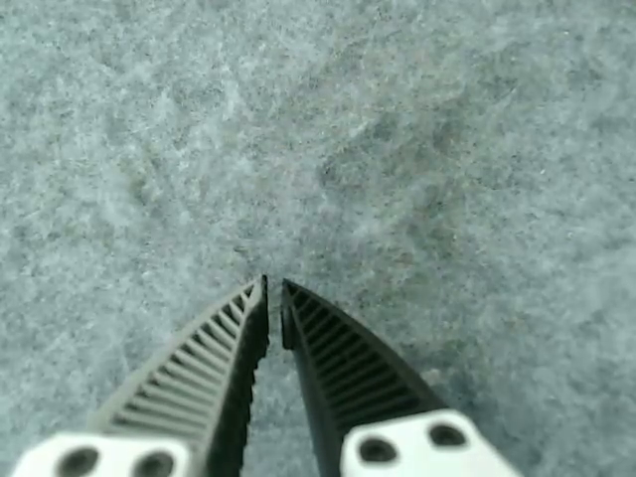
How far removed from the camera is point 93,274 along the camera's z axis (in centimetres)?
14.5

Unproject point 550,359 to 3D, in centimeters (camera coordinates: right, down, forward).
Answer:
(7.2, 3.6, 13.9)

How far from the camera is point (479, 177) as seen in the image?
151mm

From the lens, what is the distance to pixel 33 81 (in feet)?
0.52

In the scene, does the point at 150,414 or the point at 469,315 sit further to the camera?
the point at 469,315

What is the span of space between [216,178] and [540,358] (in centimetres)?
11.8

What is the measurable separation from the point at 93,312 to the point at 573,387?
0.494 ft

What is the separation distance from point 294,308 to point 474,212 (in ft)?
0.23

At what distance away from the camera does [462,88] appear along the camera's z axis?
158 millimetres

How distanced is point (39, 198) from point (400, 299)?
0.12m

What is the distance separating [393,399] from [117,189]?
0.11 meters

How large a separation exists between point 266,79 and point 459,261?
9.1cm

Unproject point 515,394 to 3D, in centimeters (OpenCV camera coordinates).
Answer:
(6.0, 4.6, 13.7)

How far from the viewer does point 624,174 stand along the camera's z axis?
0.15 meters

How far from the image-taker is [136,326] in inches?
5.56

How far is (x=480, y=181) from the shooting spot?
0.15 m

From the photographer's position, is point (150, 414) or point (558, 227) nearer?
point (150, 414)

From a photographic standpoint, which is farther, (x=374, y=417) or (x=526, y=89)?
(x=526, y=89)

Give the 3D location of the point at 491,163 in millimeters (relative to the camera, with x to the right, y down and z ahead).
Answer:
(59, -27, 152)

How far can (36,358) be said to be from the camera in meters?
0.14

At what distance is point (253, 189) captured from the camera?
0.490ft
